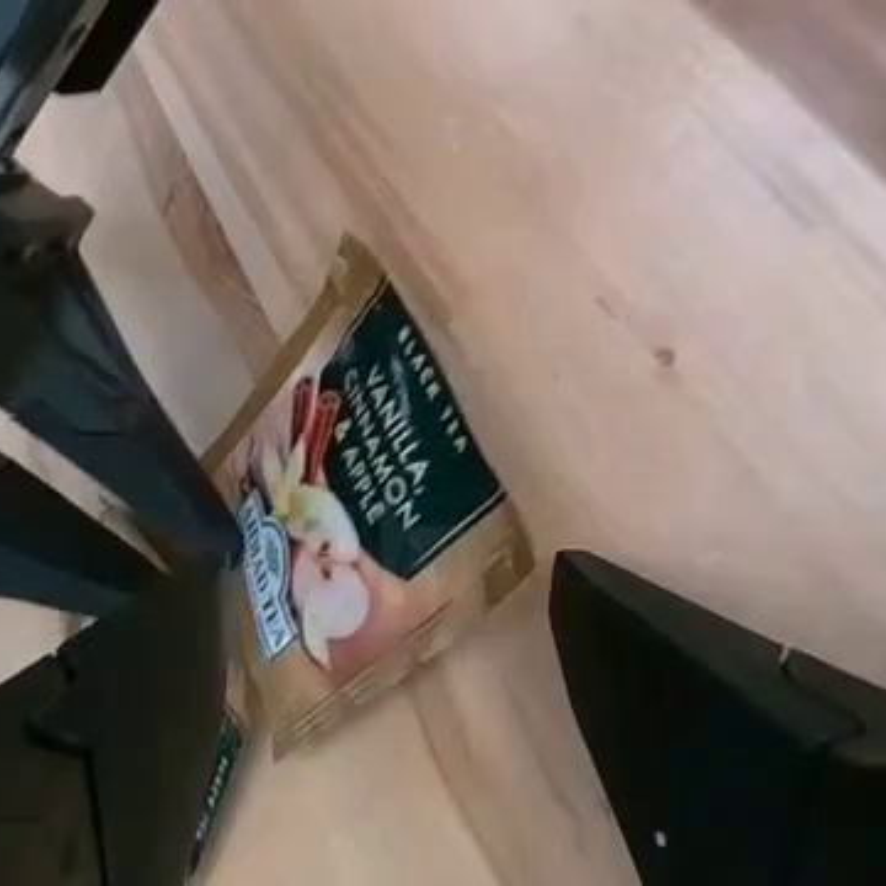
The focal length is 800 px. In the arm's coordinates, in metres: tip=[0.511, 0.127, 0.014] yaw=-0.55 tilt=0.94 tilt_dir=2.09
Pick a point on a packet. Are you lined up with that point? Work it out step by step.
Packet: at (375, 481)
Going straight down, the gripper lands at: (459, 571)
Error right in the image ≈ -0.016 m
Error up in the image ≈ 0.013 m
Image right, in the arm's axes = (cos(yaw), sin(yaw)) = (cos(-0.55), sin(-0.55)) = (0.853, -0.523)
Image up, in the arm's axes = (-sin(yaw), cos(yaw)) = (0.523, 0.853)
Move = error right × image right + error up × image up = -0.016 × (0.853, -0.523) + 0.013 × (0.523, 0.853) = (-0.007, 0.019) m
Target = tip + move = (0.511, 0.127) + (-0.007, 0.019) = (0.504, 0.146) m
Distance to move = √((-0.007)² + 0.019²) = 0.02025 m
Lined up (within 0.02 m)? 0.02025 ≥ 0.02, so no
